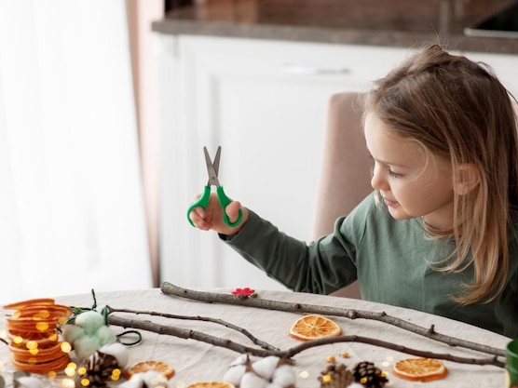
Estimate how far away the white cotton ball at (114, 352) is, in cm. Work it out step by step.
Opposite edges: (101, 347), (127, 365)
Actual span ≈ 3.7 cm
Apparent span = √((127 − 101)² + (365 − 347)²) = 32 px
Focal length ≈ 1240 px
Distance = focal length × actual span / apparent span = 1240 × 3.7 / 32 = 143.4 cm
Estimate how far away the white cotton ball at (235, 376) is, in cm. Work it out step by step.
Opposite edges: (240, 364), (230, 384)
Actual span ≈ 2.5 cm
Apparent span = √((240 − 230)² + (384 − 364)²) = 22 px
Distance = focal length × actual span / apparent span = 1240 × 2.5 / 22 = 140.9 cm
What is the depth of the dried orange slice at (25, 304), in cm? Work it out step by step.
Opposite edges: (2, 306), (55, 300)
Actual span ≈ 6.4 cm
Apparent span = √((55 − 2)² + (306 − 300)²) = 53 px
Distance = focal length × actual span / apparent span = 1240 × 6.4 / 53 = 149.7 cm
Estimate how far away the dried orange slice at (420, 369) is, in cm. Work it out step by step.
Opposite edges: (392, 369), (447, 369)
Actual span ≈ 6.5 cm
Apparent span = 447 − 392 = 55 px
Distance = focal length × actual span / apparent span = 1240 × 6.5 / 55 = 146.5 cm
